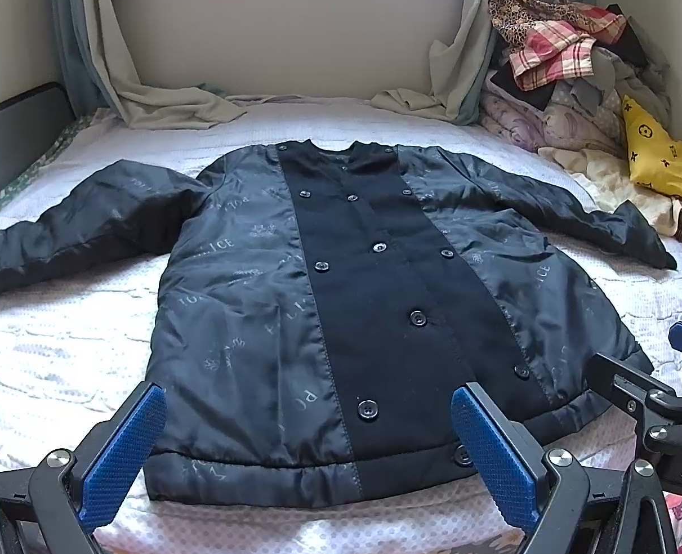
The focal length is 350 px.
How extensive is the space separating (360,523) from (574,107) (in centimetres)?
96.5

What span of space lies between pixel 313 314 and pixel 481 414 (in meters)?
0.206

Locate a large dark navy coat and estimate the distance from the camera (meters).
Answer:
(361,309), 0.298 meters

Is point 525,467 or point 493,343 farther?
point 493,343

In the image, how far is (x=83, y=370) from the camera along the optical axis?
23.5 cm

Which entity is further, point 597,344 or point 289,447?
point 597,344

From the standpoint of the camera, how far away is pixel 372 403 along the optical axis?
0.753 feet

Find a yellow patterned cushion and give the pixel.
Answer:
[661,169]

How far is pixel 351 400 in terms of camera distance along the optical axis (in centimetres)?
23.2

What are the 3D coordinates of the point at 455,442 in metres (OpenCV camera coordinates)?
(0.081, 0.112, 0.209)

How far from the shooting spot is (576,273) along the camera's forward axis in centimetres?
32.4

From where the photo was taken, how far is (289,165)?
21.00 inches

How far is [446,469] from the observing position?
0.196 meters

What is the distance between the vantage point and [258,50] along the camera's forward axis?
0.903 metres

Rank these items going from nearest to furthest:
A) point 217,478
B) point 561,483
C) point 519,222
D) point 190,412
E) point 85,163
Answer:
point 561,483 → point 217,478 → point 190,412 → point 519,222 → point 85,163

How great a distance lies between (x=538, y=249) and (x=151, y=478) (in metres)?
0.428

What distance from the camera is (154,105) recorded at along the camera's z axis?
0.839 metres

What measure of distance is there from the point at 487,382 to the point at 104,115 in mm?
1215

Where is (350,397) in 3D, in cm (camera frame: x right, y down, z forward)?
(0.7, 8.4, 23.3)
